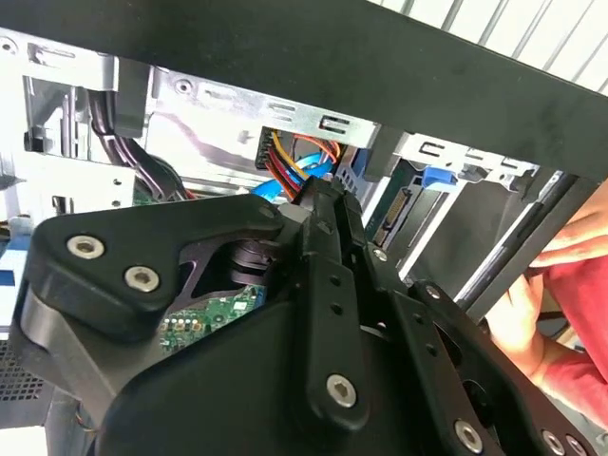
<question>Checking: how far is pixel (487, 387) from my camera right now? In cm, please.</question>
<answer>9 cm.</answer>
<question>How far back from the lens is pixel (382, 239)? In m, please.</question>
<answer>0.21 m.</answer>
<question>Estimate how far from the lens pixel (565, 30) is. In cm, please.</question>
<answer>33 cm.</answer>
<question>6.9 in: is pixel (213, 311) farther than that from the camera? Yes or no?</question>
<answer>Yes.</answer>
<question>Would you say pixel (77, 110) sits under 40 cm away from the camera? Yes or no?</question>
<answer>Yes.</answer>
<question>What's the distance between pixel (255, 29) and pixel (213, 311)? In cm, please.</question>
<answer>35 cm.</answer>
